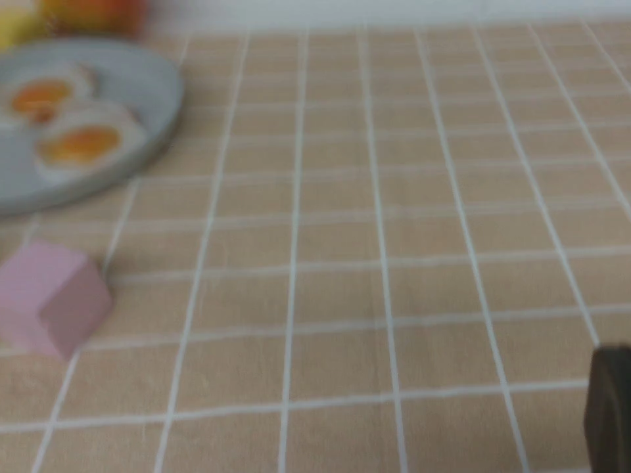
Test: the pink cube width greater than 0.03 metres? yep
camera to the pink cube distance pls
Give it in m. around 0.253 metres
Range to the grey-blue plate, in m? around 0.438 metres
